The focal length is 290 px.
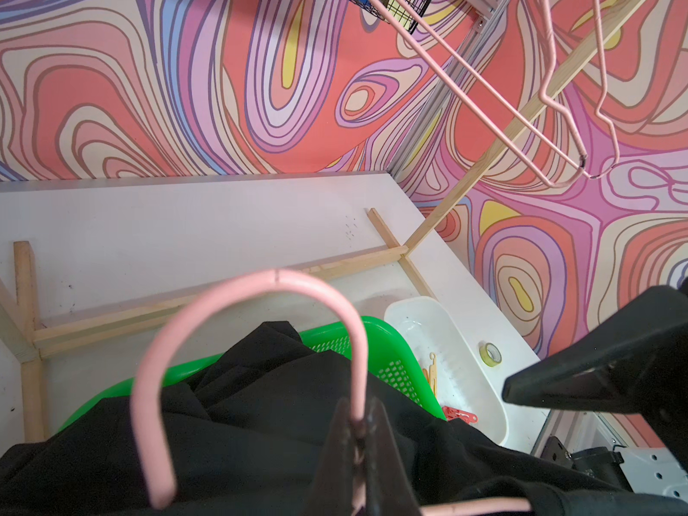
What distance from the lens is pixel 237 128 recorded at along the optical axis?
57.1cm

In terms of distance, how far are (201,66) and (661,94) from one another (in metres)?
0.803

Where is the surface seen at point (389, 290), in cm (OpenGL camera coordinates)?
(9.8, -6.5, -61.2)

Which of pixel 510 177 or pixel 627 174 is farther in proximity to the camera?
pixel 510 177

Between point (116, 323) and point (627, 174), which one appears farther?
point (627, 174)

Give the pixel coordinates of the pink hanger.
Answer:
[279, 277]

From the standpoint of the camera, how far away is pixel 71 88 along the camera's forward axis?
0.393 metres

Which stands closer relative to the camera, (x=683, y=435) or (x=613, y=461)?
(x=683, y=435)

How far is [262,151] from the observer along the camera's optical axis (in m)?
0.639

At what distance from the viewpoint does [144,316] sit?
1.138 feet

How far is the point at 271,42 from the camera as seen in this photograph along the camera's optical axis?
19.30 inches

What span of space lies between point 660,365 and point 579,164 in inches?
25.23

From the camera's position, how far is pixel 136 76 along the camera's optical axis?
423 mm

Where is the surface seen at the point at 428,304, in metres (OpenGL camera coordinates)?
(0.166, -0.084, -0.556)

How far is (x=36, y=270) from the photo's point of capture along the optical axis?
14.36 inches

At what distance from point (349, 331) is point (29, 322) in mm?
407

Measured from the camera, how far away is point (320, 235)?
61.9 cm

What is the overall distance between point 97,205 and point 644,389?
0.616 m
